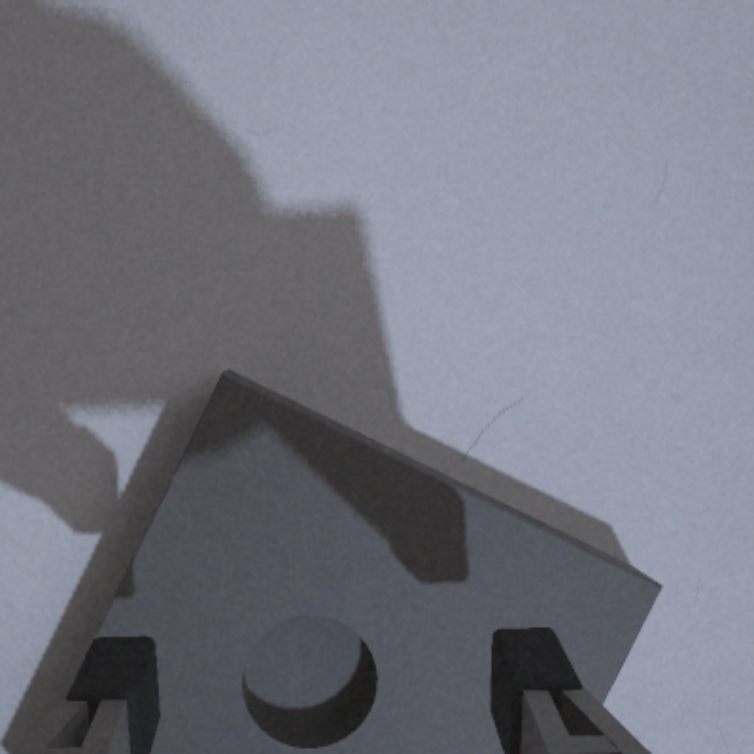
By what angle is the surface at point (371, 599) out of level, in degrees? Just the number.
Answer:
0
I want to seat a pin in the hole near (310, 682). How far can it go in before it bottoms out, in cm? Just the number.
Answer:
0.8
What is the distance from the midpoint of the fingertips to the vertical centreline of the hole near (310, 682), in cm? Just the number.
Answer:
1.0
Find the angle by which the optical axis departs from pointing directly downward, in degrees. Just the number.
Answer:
6
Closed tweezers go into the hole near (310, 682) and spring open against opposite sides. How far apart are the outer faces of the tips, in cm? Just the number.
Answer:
2.3
